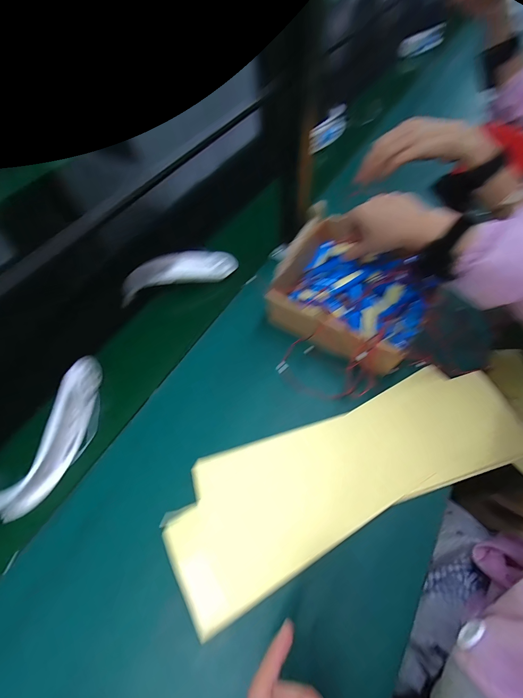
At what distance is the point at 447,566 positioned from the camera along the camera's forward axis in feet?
1.341

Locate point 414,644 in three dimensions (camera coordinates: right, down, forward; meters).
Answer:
(0.164, 0.316, 0.322)

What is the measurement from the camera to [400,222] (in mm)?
368

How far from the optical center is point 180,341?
59.7 cm

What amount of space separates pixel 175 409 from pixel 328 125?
0.820m

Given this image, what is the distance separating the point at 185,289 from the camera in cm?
57.3

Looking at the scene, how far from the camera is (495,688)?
166mm

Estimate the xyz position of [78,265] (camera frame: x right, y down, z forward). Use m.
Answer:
(-0.446, -0.204, 0.734)

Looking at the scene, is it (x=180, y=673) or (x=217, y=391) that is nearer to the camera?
(x=180, y=673)

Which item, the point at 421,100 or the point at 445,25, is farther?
the point at 445,25

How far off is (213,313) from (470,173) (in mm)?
468

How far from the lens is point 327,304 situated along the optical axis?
461 millimetres

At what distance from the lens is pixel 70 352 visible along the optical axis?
753mm

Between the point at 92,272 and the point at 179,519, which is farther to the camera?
the point at 92,272

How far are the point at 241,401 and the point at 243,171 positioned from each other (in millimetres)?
1059

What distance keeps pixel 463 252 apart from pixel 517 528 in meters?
1.067

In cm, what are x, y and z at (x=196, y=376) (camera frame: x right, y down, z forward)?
(-10.2, 4.3, 47.1)

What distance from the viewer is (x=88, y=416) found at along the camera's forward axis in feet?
1.401

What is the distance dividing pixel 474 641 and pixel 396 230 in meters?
0.388

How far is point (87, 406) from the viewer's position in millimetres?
427

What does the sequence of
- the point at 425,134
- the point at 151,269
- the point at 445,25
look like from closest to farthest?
the point at 425,134, the point at 151,269, the point at 445,25

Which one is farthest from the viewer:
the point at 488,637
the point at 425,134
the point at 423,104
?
the point at 423,104

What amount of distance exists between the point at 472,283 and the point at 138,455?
0.473 metres
